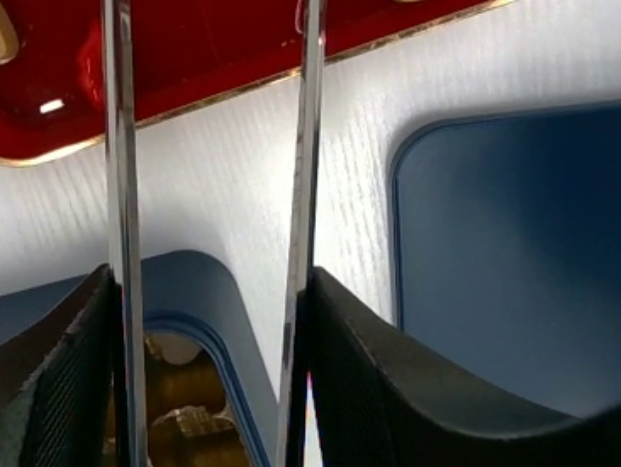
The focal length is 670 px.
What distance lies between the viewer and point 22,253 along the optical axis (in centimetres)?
27.5

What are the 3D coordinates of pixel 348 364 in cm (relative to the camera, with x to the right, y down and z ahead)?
(0.5, 1.9, 9.8)

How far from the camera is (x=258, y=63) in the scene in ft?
0.789

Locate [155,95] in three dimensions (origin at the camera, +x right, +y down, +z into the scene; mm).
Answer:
(-58, -52, 244)

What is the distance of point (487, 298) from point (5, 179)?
206 millimetres

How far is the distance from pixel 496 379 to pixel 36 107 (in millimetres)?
226

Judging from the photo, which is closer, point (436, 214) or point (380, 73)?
point (380, 73)

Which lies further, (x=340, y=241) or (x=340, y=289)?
(x=340, y=241)

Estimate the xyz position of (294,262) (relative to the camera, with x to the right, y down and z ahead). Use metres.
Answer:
(-0.007, 0.011, 0.272)

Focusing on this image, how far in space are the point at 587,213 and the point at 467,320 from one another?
6.4cm

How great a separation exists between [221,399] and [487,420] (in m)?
0.193

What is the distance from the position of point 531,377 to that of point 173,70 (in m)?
0.200

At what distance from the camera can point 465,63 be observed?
0.252 m

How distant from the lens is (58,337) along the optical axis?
98 millimetres

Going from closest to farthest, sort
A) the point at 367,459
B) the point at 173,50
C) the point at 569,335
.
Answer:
1. the point at 367,459
2. the point at 173,50
3. the point at 569,335

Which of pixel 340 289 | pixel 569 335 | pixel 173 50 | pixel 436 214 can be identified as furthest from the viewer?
pixel 569 335

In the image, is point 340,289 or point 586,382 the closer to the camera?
point 340,289

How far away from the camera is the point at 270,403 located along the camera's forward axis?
0.942 ft

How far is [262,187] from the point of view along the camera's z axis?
268mm

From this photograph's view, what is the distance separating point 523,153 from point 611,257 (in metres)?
0.059

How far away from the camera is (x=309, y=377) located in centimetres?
12.8

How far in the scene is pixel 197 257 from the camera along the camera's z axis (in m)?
0.273

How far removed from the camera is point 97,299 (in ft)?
0.383
